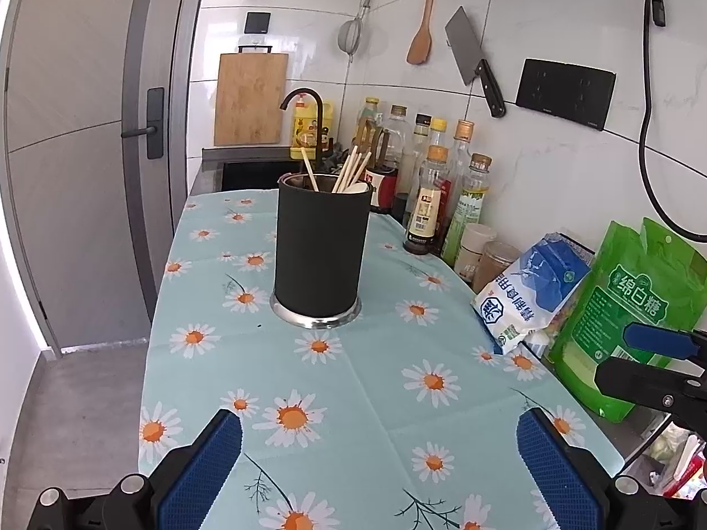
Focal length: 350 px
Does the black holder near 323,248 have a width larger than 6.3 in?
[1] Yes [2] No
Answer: [2] No
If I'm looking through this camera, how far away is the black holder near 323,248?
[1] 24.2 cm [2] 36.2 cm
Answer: [2] 36.2 cm
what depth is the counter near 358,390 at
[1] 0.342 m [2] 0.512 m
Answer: [1] 0.342 m
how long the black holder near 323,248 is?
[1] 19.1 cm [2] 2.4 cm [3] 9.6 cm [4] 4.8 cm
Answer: [1] 19.1 cm
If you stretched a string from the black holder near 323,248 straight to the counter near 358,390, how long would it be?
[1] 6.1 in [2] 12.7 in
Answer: [1] 6.1 in
